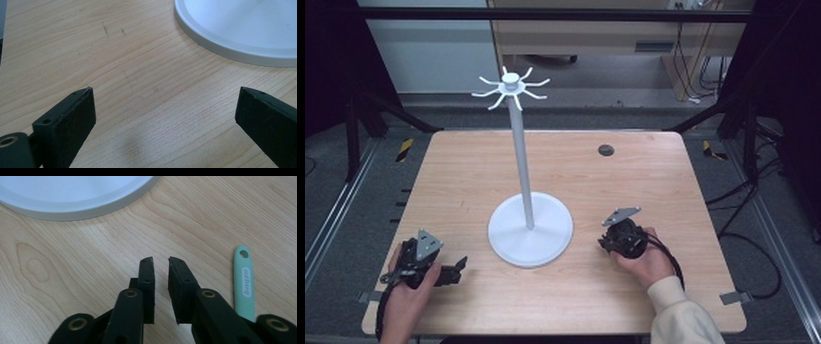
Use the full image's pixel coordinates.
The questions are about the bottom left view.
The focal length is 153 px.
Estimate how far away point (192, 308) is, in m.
0.074
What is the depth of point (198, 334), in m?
0.067
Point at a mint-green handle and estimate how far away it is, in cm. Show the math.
Position in the image: (244, 281)
Opposite edges: (233, 284), (253, 283)
Apparent size = √((253 - 233)² + (284 - 283)²) = 20 px
Actual size ≈ 1.5 cm
Distance = focal length · actual size / apparent size = 153 · 1.5 / 20 = 11.5 cm
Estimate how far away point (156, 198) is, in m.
0.152
